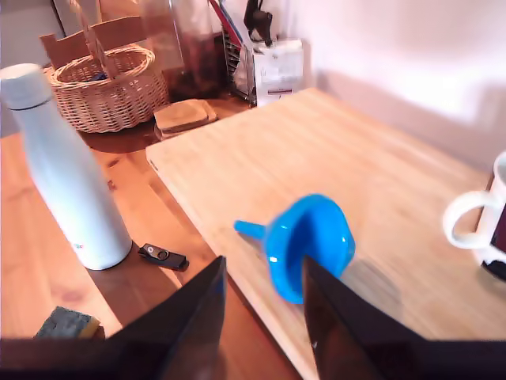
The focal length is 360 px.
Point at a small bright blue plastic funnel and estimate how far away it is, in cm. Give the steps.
Pixel: (311, 229)
Opposite edges: (269, 262), (342, 212)
Apparent size = √((342 - 269)² + (262 - 212)²) = 88 px
Real size ≈ 7.0 cm
Distance from the camera = focal length · real size / apparent size = 360 · 7.0 / 88 = 28.6 cm
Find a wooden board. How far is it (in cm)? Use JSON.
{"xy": [245, 166], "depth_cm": 42.3}
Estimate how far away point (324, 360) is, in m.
0.10
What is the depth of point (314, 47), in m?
0.73
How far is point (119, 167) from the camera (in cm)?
67.7
